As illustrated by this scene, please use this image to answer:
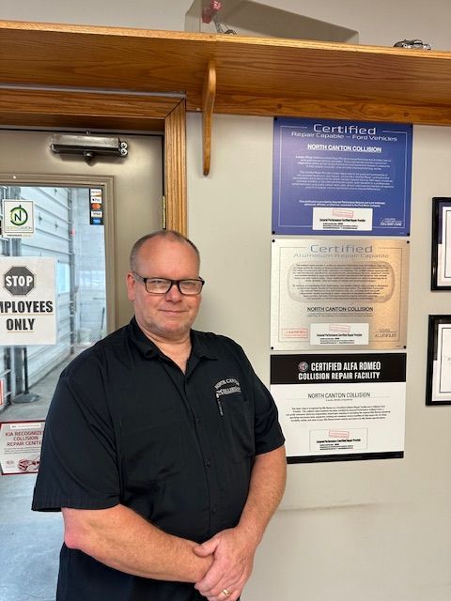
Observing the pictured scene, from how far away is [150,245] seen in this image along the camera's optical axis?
1066 mm

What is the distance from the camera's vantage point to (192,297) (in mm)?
1073

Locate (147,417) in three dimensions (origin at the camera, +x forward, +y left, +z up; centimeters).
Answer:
(98, 19, -28)

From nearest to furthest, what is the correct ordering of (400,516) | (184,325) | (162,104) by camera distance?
(184,325) → (162,104) → (400,516)

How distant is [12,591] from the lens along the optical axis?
1.53m

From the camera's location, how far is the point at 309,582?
1.53 m

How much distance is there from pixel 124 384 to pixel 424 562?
1440mm

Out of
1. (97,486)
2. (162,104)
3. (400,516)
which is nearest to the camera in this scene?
(97,486)

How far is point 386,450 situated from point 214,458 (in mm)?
840

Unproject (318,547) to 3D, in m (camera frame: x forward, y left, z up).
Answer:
(1.53, -0.35, -0.93)

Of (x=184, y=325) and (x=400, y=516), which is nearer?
(x=184, y=325)

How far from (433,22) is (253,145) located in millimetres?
823

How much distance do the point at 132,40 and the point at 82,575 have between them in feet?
4.34

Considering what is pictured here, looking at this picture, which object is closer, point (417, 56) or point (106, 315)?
point (417, 56)

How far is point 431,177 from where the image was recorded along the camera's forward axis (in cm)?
150

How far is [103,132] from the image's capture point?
1.43 meters

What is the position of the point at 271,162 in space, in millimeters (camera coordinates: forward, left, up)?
(1421, -159, 480)

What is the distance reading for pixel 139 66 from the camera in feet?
3.79

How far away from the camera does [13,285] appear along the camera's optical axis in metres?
1.41

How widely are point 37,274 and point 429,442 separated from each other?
1584 millimetres

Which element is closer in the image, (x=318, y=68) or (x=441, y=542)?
(x=318, y=68)

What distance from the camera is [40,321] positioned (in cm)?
143

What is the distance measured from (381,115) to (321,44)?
1.58 feet
